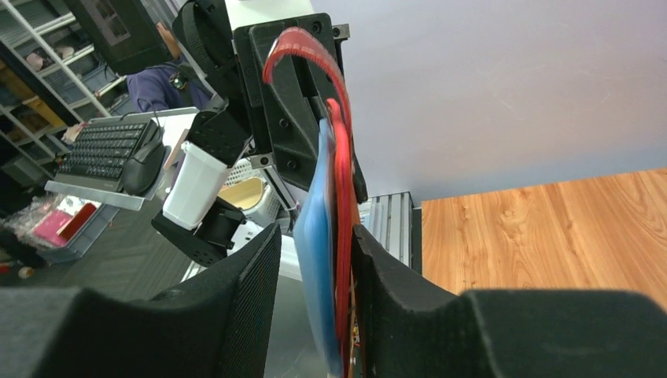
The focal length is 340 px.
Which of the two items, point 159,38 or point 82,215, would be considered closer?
point 159,38

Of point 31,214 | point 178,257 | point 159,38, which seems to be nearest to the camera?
point 159,38

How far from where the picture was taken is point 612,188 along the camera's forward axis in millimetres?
607

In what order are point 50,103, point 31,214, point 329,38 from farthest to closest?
point 50,103 > point 31,214 > point 329,38

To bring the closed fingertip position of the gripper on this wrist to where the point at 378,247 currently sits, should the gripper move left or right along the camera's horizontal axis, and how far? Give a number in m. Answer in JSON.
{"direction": "right", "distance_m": 0.022}

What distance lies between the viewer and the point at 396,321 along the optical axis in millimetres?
51

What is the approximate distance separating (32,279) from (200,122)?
147.03 inches

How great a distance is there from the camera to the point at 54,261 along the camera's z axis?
3.017m

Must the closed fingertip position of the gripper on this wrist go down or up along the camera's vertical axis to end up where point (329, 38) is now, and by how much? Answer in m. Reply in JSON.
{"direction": "up", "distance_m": 0.111}

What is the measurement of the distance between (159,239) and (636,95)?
9.330 feet

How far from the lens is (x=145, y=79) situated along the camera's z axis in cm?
119.7

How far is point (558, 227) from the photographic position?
593 millimetres

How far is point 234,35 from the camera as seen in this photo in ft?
0.684

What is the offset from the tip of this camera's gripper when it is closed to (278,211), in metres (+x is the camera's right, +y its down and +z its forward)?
(-0.129, 0.044, 0.728)

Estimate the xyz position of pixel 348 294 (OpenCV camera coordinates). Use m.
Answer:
(0.007, 0.038, 0.121)

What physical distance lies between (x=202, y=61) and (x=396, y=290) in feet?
0.901

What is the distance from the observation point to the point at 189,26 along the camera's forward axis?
266 millimetres

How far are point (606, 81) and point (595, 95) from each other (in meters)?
0.026

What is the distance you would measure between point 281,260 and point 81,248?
10.633 feet

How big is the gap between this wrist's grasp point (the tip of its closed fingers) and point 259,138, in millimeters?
113

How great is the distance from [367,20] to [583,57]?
355mm

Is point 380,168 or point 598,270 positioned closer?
point 598,270

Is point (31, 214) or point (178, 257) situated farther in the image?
point (31, 214)

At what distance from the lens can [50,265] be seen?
3026 mm

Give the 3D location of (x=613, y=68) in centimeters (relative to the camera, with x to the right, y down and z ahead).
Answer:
(46.2, -19.3, 54.6)

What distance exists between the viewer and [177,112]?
1.992 feet

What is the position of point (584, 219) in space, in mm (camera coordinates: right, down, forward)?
(445, 56, 586)
